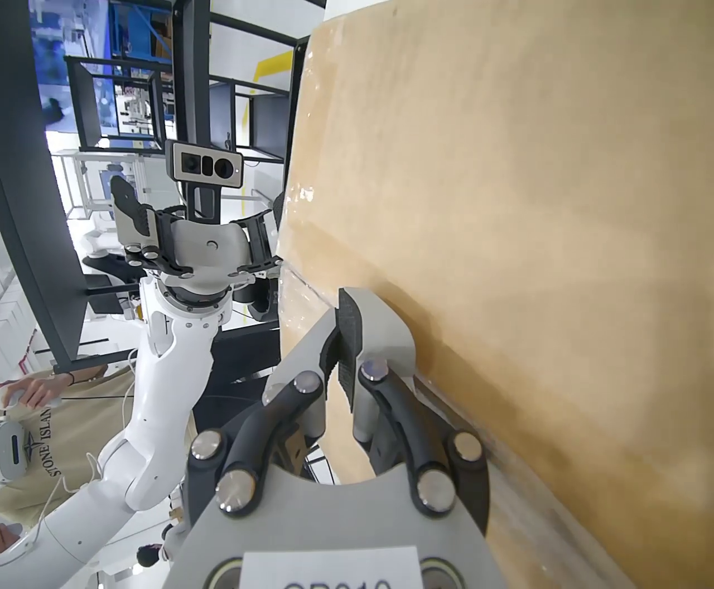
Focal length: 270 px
- deeper object, pixel <244, 236> vs pixel <515, 347>: pixel <244, 236>
- depth to pixel <457, 188>: 8.4cm
- viewer distance to pixel <445, 122>: 8.7cm
- camera range to pixel <479, 309>: 8.3cm
- pixel <504, 269> depth estimate: 7.6cm
- pixel <511, 134> observed depth: 7.5cm
- line length pixel <504, 269> to pixel <445, 122>: 5.3cm
